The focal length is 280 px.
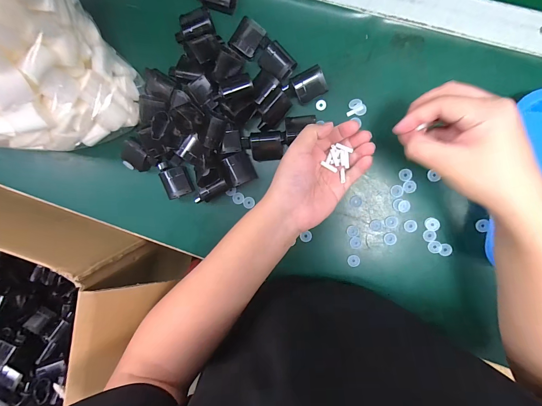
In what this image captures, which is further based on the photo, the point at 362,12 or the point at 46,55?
the point at 362,12

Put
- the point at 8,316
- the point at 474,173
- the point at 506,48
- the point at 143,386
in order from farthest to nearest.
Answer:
1. the point at 8,316
2. the point at 506,48
3. the point at 143,386
4. the point at 474,173

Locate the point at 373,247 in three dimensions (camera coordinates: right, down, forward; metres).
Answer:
(0.146, 0.064, 0.397)

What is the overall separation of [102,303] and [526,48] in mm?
597

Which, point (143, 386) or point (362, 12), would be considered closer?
point (143, 386)

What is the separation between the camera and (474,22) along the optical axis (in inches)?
13.75

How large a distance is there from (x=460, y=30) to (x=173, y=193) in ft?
1.443

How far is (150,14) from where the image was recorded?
1.364ft

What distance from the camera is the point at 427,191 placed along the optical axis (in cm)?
38.2

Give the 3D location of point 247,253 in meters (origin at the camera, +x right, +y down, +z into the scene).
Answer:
(-0.026, 0.056, 0.309)

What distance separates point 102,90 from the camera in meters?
0.353

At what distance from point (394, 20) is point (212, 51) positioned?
24.4cm

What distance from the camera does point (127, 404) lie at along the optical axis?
0.242m

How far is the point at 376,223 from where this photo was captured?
0.395m

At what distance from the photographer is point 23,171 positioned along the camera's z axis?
465 millimetres

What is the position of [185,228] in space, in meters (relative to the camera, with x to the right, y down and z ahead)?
(-0.131, 0.039, 0.429)

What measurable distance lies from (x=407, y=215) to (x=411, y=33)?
239 mm

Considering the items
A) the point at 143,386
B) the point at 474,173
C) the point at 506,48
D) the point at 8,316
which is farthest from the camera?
the point at 8,316

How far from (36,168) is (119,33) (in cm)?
25.7

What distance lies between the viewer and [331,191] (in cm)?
34.2

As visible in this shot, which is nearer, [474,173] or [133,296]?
[474,173]

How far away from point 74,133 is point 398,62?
0.429 m

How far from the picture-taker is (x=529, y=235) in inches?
9.61
